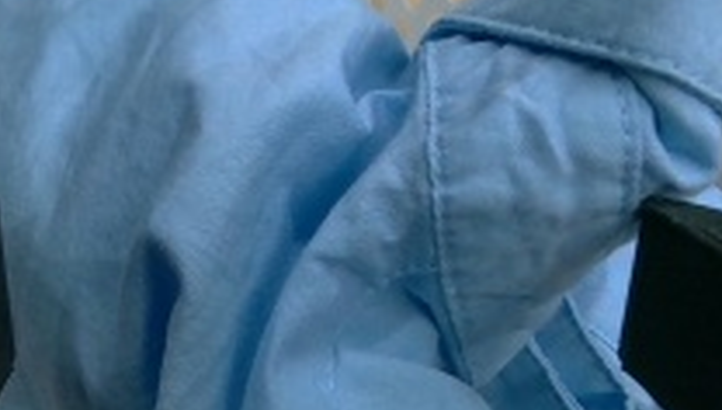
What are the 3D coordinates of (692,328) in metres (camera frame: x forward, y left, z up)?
(0.089, -0.036, -0.013)

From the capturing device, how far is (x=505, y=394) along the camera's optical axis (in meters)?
0.135

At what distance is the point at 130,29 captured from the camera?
119mm

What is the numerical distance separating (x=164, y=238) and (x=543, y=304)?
47 millimetres

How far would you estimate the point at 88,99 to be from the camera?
115 mm

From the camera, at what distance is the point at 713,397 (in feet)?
0.284

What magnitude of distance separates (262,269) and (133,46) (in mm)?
46

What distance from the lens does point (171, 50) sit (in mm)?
104

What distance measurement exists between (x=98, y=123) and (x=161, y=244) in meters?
0.031

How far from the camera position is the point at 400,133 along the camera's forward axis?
9.1 centimetres

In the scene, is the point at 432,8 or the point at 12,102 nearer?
the point at 12,102

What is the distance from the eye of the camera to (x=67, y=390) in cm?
10.1

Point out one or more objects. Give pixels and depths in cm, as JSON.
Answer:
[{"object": "crumpled light-blue cotton shirt", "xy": [237, 210], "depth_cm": 9.3}]

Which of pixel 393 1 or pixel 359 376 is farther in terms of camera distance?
pixel 393 1

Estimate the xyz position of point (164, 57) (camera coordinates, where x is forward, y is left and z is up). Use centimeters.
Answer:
(10.4, 2.8, 2.1)

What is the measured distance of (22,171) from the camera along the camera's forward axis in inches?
4.42

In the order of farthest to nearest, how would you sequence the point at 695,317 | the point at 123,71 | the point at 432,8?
the point at 432,8 > the point at 123,71 > the point at 695,317

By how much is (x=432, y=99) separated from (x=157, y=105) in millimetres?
37
